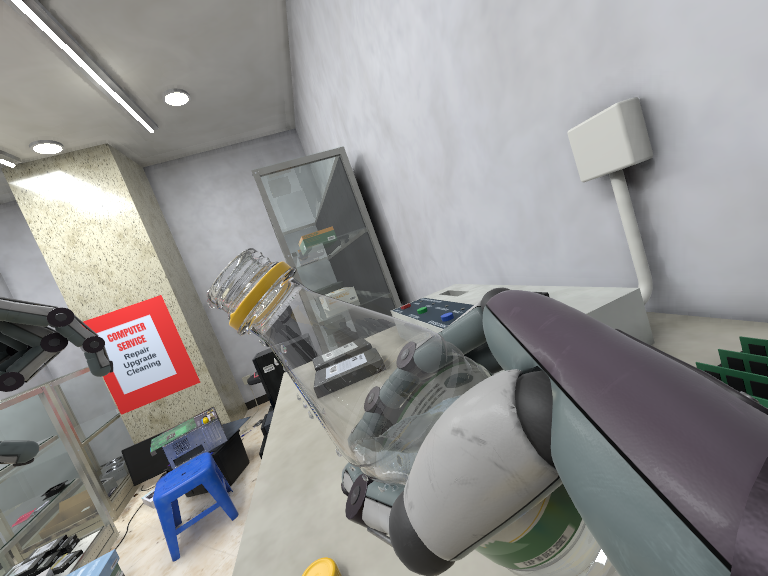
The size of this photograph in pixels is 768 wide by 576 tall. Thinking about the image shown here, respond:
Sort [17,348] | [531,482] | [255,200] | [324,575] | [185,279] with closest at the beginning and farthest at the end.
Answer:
[531,482] < [324,575] < [17,348] < [185,279] < [255,200]

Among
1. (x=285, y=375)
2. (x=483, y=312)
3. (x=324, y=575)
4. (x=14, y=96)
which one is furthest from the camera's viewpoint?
(x=14, y=96)

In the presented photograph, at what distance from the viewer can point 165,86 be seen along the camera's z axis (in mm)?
2121

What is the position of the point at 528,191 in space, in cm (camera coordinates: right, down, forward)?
(28.9, -19.3, 62.8)

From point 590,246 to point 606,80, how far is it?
24.6 cm

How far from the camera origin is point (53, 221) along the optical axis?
2401mm

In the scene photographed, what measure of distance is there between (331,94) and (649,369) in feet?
6.309

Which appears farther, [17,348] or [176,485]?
[176,485]

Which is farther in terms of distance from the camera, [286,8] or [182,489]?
[286,8]

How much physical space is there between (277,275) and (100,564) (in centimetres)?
221.0

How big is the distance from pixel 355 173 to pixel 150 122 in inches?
71.05

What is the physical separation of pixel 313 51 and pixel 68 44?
121.4cm

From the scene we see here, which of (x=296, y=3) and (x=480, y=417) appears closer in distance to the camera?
(x=480, y=417)

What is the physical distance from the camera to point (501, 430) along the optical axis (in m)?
0.074

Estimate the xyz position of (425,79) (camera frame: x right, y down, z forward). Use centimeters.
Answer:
(10.8, -54.2, 81.5)

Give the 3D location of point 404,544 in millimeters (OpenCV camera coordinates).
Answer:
(6, 72, 89)

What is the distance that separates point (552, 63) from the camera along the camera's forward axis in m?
0.487

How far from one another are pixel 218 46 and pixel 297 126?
47.98 inches

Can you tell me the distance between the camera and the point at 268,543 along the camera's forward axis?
304mm

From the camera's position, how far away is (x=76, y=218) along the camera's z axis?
7.990 ft

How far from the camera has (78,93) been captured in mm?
1926

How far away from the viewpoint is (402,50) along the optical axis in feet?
2.841

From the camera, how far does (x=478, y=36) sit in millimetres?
602
